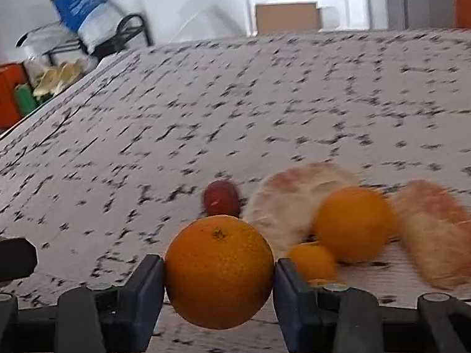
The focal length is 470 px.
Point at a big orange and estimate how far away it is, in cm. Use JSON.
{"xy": [220, 265], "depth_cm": 12.5}
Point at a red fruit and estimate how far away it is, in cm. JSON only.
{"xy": [220, 197], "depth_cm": 25.1}
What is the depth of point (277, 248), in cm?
22.1
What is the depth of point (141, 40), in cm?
195.5
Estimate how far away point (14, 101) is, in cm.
226.1
